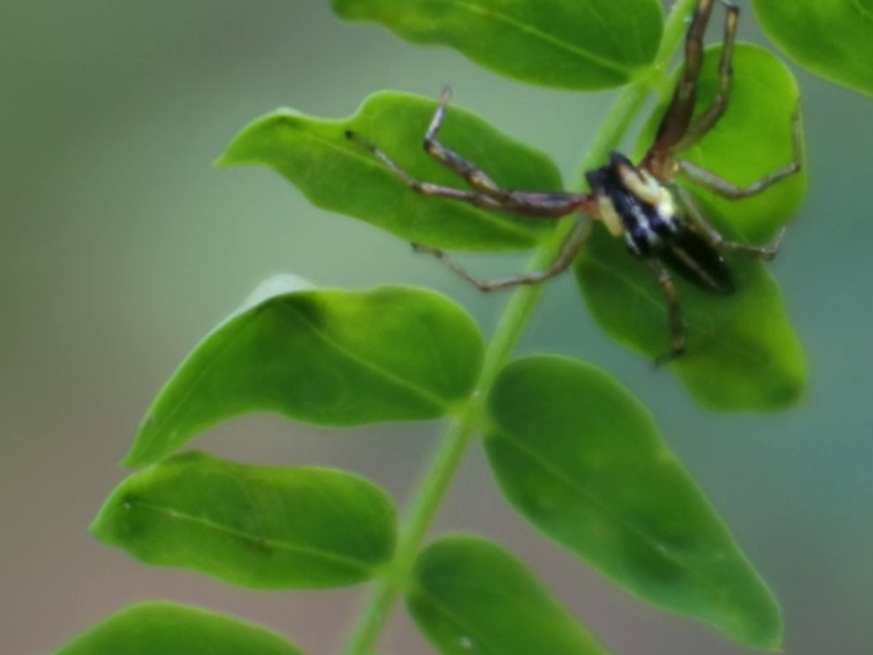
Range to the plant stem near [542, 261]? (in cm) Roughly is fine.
11 centimetres.

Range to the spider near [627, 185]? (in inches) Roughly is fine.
4 inches.

